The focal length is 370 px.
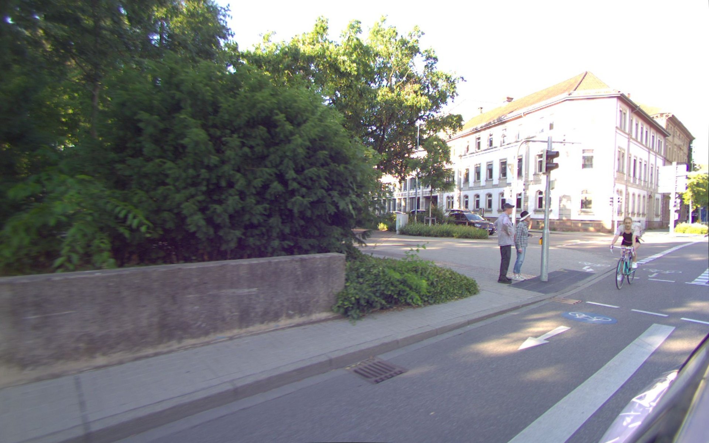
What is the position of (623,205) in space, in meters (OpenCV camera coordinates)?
(26.45, -1.13, 35.35)

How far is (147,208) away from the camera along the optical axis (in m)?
4.48

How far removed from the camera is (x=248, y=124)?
5349 mm

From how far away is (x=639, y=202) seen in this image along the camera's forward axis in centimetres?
3940

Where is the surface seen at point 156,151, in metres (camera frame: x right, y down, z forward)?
(-2.48, -0.81, 4.70)

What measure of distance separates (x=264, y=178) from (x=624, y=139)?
40.4m

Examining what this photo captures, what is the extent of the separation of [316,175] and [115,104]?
2710mm

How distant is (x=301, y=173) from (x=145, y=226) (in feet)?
6.97

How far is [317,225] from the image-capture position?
594 cm

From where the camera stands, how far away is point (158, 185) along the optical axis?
4852 millimetres

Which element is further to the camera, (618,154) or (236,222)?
(618,154)

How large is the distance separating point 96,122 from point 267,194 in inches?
118

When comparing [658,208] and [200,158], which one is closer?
[200,158]

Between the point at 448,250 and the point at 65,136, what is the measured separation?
39.5 ft

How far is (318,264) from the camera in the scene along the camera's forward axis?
4.75 metres

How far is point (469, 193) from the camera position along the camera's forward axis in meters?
49.9

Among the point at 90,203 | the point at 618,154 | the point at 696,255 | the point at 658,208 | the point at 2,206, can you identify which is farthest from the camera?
the point at 658,208

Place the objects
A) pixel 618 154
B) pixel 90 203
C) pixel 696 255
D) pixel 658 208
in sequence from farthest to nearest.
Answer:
pixel 658 208, pixel 618 154, pixel 696 255, pixel 90 203

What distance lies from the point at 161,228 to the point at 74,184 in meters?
1.12

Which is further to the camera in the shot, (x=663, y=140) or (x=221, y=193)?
(x=663, y=140)

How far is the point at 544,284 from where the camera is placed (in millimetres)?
8214

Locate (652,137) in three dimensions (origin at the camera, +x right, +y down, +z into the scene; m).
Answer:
(35.21, -8.93, 42.60)

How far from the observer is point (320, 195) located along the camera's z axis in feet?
20.7
